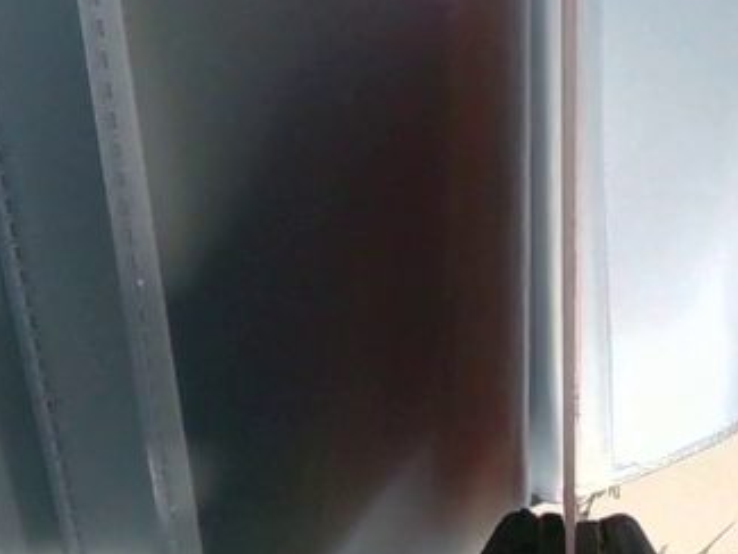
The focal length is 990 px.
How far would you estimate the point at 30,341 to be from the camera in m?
0.093

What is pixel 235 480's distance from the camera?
109mm

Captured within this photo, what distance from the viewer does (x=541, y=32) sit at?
0.109m

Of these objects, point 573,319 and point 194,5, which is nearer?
point 194,5

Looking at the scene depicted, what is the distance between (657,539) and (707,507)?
14mm

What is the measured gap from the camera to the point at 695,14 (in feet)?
0.371

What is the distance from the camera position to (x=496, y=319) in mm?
125

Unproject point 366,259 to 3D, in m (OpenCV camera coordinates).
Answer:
(0.000, -0.002, 0.108)

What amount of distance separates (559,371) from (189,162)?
0.200 feet

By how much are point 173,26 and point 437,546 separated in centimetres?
7.9

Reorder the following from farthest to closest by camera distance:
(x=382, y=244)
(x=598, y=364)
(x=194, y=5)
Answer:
(x=598, y=364) → (x=382, y=244) → (x=194, y=5)

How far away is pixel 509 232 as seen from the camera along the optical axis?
0.396 ft

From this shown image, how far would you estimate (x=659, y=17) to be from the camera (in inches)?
4.39

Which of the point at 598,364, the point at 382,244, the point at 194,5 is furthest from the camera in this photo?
the point at 598,364

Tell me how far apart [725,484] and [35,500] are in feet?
0.432

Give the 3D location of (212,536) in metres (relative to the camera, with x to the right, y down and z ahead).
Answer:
(-0.016, 0.027, 0.111)

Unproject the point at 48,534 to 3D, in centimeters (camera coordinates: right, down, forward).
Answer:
(-3.0, 2.5, 10.4)

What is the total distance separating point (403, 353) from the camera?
116mm

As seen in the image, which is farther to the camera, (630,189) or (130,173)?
(630,189)

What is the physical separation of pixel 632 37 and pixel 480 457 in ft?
0.192

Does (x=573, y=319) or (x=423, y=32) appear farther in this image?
(x=573, y=319)

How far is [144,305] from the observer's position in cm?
9.6
